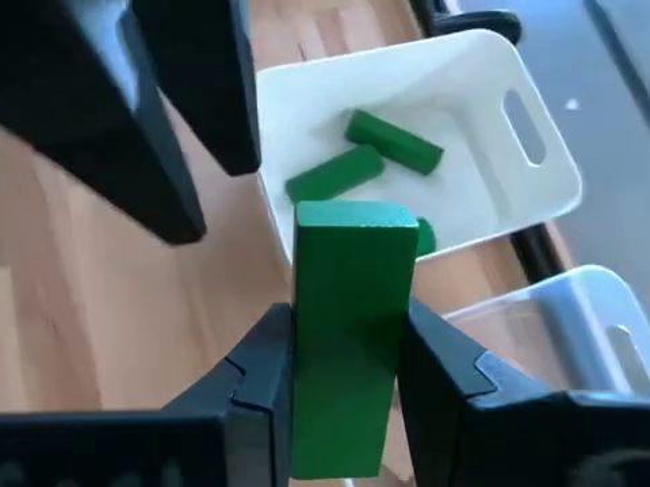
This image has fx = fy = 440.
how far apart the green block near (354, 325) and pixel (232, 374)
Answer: 3.4 cm.
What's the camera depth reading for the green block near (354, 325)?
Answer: 9.4 cm.
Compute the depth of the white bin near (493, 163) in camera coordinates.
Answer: 35.7 cm.
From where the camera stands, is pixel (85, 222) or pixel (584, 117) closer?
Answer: Pixel (85, 222).
